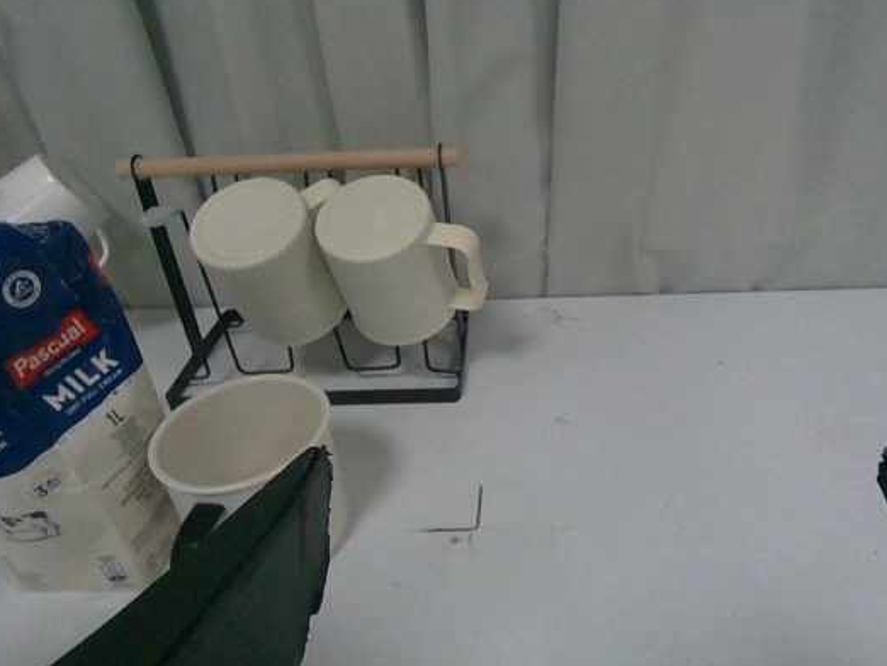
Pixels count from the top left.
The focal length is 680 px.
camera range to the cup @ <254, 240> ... 41.9 cm
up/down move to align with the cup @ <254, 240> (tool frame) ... 10.9 cm down
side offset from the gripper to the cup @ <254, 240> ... 17.7 cm to the left
